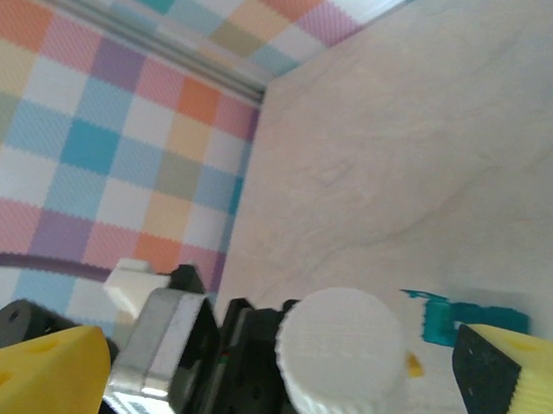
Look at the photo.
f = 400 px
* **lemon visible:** N.
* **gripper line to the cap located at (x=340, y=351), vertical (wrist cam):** 2.6 centimetres down.
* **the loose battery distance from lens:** Not found.
